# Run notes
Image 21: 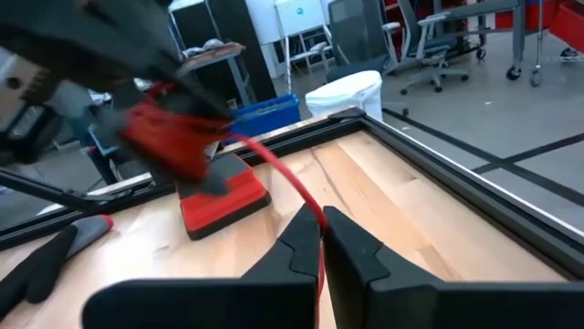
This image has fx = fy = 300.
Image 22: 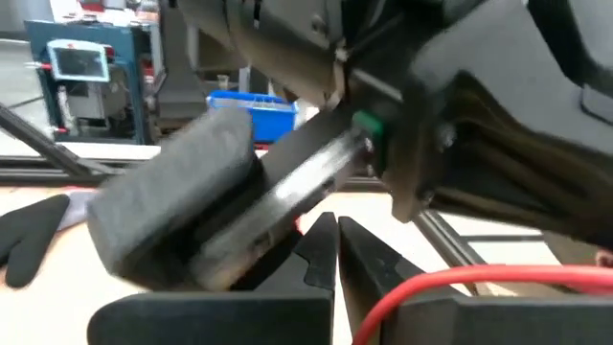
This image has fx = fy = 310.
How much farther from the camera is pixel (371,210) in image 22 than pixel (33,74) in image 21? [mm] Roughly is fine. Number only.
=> 358
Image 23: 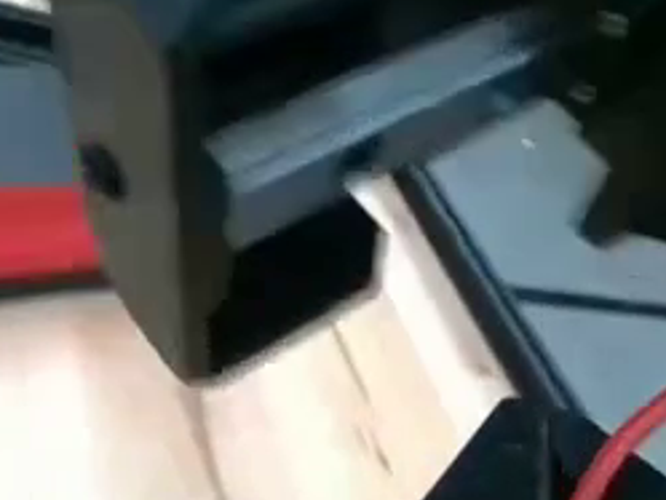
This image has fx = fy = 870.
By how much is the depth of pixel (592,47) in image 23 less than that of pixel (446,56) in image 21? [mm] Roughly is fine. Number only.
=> 3139
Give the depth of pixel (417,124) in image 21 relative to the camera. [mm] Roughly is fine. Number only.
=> 2388
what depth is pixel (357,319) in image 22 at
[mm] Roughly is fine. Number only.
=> 79
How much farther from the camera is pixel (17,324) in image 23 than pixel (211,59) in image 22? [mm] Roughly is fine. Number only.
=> 214
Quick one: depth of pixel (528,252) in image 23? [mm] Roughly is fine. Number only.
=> 2284
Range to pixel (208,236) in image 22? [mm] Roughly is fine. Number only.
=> 69
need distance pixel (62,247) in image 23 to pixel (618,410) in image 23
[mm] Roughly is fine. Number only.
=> 1672
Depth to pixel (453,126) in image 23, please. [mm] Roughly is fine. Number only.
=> 91
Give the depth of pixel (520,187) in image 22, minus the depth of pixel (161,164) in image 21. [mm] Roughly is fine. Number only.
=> -40
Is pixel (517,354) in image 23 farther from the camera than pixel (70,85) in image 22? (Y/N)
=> N
